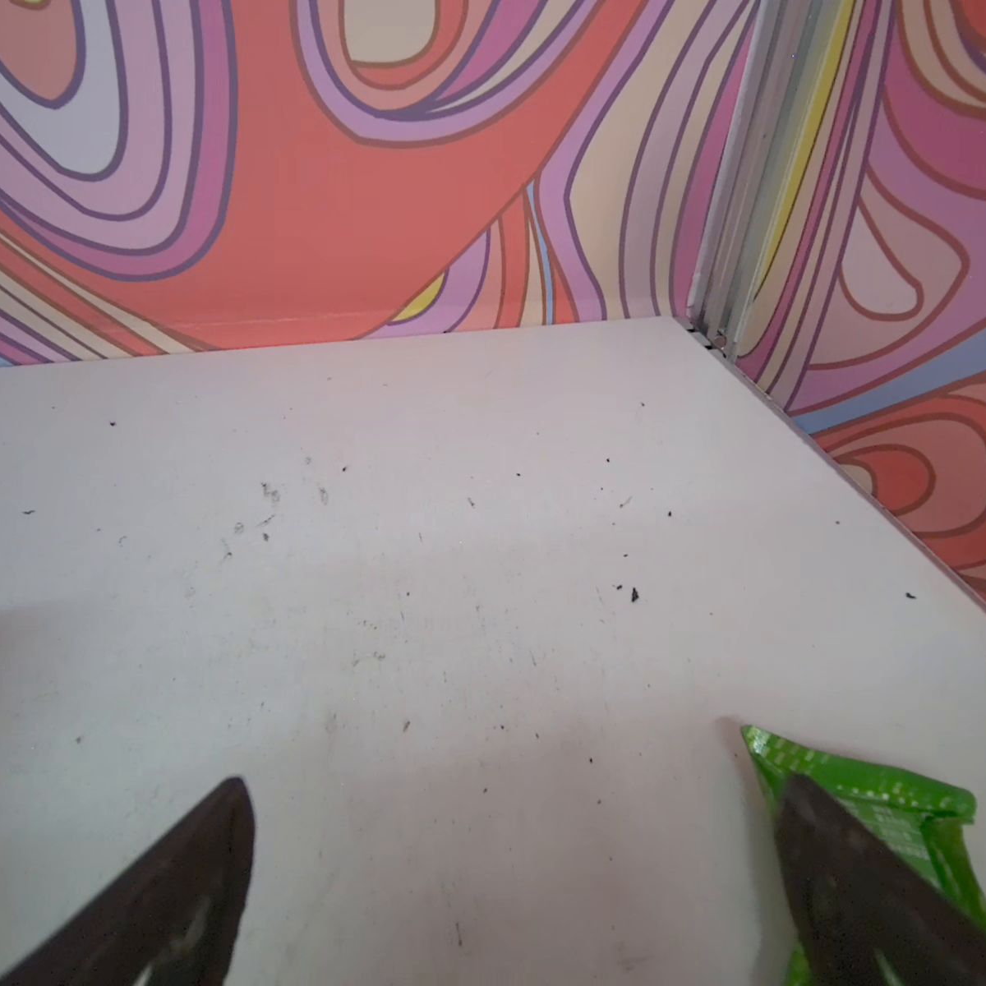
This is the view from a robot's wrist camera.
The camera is 18.3 centimeters above the table.
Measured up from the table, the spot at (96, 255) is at 5.0 centimeters.
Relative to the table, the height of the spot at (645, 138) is 11.3 centimeters.
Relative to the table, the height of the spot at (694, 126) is 12.0 centimeters.
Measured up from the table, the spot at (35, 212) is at 7.6 centimeters.
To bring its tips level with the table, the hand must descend 8.4 centimeters.
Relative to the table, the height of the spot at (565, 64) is 15.3 centimeters.
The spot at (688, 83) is 14.5 centimeters above the table.
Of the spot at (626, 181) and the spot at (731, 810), the spot at (731, 810) is lower.
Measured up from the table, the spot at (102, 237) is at 6.1 centimeters.
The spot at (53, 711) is 0.0 centimeters above the table.
